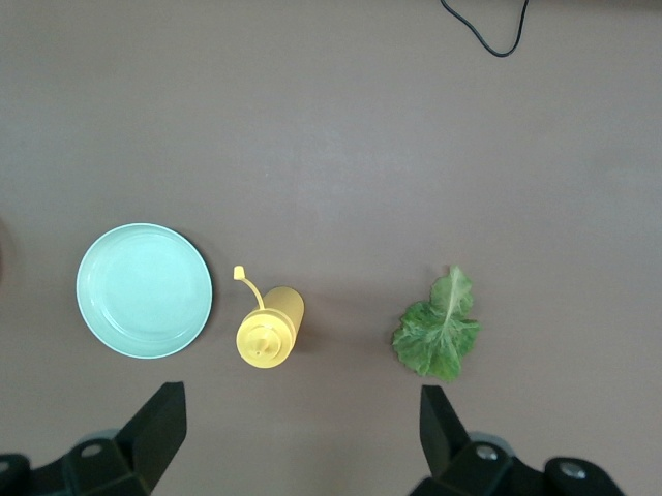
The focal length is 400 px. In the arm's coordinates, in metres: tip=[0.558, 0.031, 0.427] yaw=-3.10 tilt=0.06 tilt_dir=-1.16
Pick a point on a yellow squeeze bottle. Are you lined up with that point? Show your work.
Yellow squeeze bottle: at (267, 331)
Where the gripper would land: (330, 273)
Offset right in the picture ≈ -0.064 m
Offset up in the picture ≈ -0.041 m
Picture right, in the arm's axes = (cos(yaw), sin(yaw)) = (cos(-3.10), sin(-3.10)) = (-0.999, -0.042)
Picture up, in the arm's axes = (-sin(yaw), cos(yaw)) = (0.042, -0.999)
Move = offset right * picture right + offset up * picture up = -0.064 * (-0.999, -0.042) + (-0.041) * (0.042, -0.999) = (0.062, 0.044) m
New position = tip + move = (0.558, 0.031) + (0.062, 0.044) = (0.620, 0.075) m
Distance to move = sqrt(0.062^2 + 0.044^2) = 0.076 m
Lined up (within 0.02 m)? 0.076 >= 0.02, so no
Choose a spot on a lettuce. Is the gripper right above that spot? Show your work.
Lettuce: at (435, 335)
Where the gripper would land: (330, 273)
Offset right in the picture ≈ 0.152 m
Offset up in the picture ≈ -0.090 m
Picture right, in the arm's axes = (cos(yaw), sin(yaw)) = (cos(-3.10), sin(-3.10)) = (-0.999, -0.042)
Picture up, in the arm's axes = (-sin(yaw), cos(yaw)) = (0.042, -0.999)
Move = offset right * picture right + offset up * picture up = 0.152 * (-0.999, -0.042) + (-0.090) * (0.042, -0.999) = (-0.156, 0.084) m
New position = tip + move = (0.558, 0.031) + (-0.156, 0.084) = (0.402, 0.115) m
Distance to move = sqrt((-0.156)^2 + 0.084^2) = 0.177 m
Lined up (within 0.02 m)? 0.177 >= 0.02, so no
